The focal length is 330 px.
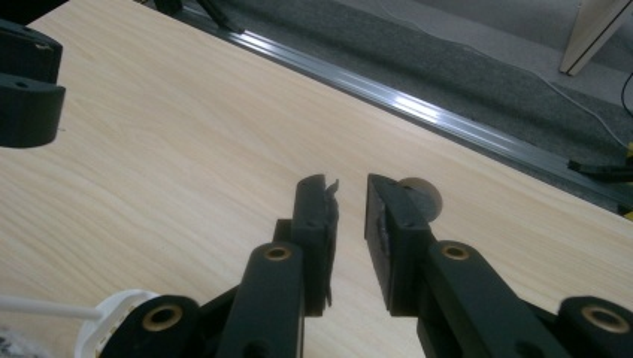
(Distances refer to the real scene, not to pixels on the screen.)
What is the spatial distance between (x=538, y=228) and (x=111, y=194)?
40.3 centimetres

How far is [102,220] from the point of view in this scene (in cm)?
29.9

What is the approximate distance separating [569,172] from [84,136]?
126.8 cm

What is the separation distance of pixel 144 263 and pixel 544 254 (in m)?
0.351

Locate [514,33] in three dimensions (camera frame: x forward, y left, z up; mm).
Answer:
(1374, -846, 621)

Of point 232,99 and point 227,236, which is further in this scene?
point 232,99

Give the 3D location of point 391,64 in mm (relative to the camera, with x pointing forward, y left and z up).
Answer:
(1278, -299, 450)

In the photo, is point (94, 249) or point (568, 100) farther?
point (568, 100)

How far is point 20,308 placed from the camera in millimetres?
262

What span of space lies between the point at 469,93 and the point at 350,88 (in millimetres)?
451

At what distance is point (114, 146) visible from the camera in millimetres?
338

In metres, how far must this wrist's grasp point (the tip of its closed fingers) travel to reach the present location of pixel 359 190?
0.205

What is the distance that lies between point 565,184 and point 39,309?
128.7 centimetres

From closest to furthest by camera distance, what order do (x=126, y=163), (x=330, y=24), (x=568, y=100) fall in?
(x=126, y=163), (x=568, y=100), (x=330, y=24)

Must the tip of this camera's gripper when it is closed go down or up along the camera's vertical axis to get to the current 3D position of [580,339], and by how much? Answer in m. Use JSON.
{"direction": "down", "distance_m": 0.019}

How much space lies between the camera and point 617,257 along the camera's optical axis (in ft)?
0.932

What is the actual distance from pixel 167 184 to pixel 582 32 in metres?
1.598

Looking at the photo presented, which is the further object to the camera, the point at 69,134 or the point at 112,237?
the point at 69,134

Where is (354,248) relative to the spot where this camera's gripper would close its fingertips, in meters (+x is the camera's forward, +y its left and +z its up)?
(0.175, -0.025, -0.055)

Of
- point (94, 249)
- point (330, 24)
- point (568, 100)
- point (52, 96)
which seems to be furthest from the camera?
point (330, 24)

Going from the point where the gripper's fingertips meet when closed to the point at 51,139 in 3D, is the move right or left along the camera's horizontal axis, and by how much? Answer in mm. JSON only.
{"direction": "left", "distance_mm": 105}

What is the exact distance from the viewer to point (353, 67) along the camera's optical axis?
1.270 meters

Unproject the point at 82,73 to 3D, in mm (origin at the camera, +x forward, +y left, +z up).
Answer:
(390, 283, 127)

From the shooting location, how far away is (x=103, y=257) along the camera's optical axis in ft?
0.926

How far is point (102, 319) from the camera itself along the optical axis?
23.6 centimetres

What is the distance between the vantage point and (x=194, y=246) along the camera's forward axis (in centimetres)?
28.7

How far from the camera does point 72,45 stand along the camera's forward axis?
0.414 metres
